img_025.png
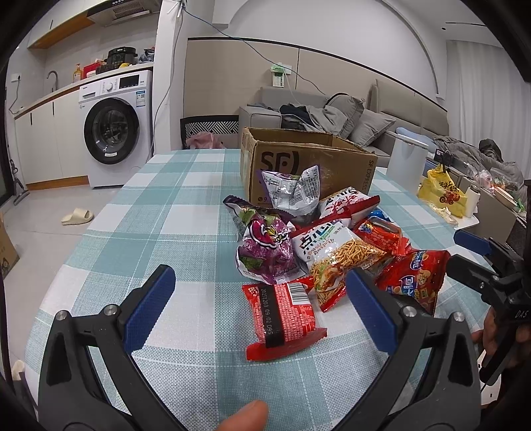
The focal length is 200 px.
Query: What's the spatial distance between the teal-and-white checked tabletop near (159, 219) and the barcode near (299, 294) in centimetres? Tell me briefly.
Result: That's roughly 22.2 cm.
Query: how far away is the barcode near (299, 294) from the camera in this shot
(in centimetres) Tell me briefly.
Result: Roughly 15.0 cm from the viewpoint.
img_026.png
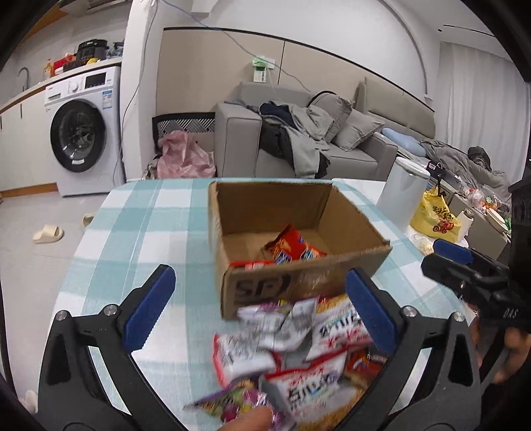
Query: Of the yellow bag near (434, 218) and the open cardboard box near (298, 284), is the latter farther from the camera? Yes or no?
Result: no
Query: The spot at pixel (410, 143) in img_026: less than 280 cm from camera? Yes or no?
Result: yes
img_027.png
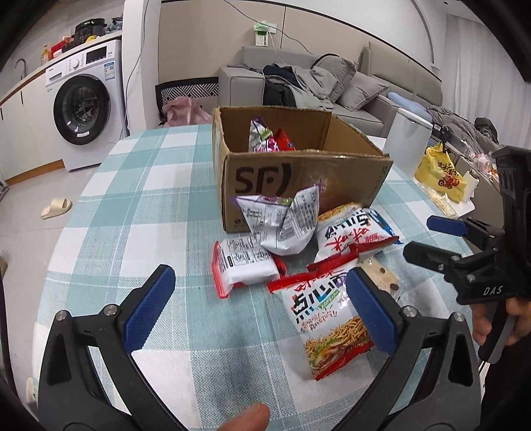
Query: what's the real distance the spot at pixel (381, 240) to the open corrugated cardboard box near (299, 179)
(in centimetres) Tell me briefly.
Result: Roughly 9.9 cm in a straight line.
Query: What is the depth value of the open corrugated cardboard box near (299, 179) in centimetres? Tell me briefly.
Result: The camera is 20.1 cm from the open corrugated cardboard box near (299, 179).
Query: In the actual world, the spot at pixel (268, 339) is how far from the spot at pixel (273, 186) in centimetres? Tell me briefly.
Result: I'd say 14.4 cm.
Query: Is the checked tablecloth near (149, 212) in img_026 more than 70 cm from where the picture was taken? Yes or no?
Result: no
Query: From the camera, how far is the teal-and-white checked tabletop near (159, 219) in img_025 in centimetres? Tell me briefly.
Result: The depth is 27.3 cm.
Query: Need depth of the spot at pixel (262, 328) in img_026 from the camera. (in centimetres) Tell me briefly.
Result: Looks like 16.3 cm.
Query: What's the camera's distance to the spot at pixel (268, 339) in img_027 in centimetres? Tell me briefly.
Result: Depth: 15.2 cm.
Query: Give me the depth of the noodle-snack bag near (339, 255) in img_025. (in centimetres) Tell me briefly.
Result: Around 17.0 cm.
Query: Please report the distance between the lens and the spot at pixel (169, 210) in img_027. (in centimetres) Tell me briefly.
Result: That's 25.6 cm.
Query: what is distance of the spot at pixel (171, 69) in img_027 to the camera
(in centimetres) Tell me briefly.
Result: 132.6 cm or so.
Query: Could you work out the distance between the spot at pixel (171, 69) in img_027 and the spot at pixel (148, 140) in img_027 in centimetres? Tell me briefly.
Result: It's about 144.5 cm.
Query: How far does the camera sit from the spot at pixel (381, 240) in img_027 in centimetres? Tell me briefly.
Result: Roughly 15.8 cm from the viewpoint.
